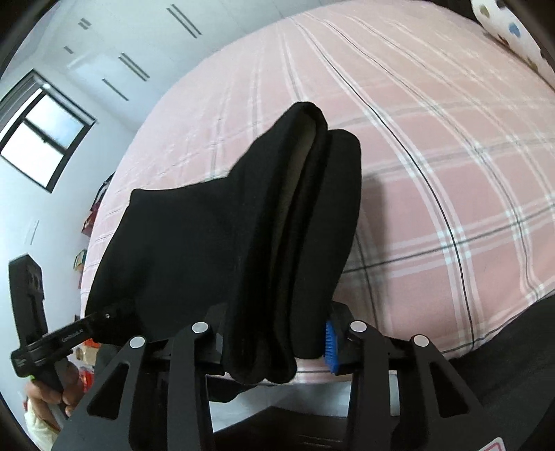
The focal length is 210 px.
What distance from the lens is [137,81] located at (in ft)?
5.20

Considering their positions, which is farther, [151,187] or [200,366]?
[151,187]

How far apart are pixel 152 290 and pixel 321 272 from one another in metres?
0.21

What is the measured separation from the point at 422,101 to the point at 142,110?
2.94 m

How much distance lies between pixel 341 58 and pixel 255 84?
0.667ft

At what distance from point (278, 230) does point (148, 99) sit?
2838mm

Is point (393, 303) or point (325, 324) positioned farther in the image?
point (393, 303)

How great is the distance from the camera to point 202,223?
222 millimetres

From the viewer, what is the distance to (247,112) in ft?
1.18

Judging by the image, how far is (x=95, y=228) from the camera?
2.030ft

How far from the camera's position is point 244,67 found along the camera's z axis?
51.6cm

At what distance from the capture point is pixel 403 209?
16.7cm

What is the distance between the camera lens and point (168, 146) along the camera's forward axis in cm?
49.8

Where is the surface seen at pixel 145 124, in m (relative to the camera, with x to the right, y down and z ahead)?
(-0.732, -0.604, 0.906)

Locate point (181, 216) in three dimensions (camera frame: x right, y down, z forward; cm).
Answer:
(-11.4, -2.1, 23.6)

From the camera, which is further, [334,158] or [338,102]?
[338,102]

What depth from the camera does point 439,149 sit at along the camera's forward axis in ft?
0.55

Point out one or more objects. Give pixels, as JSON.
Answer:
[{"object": "pants", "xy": [242, 226]}, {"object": "window", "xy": [37, 138]}]
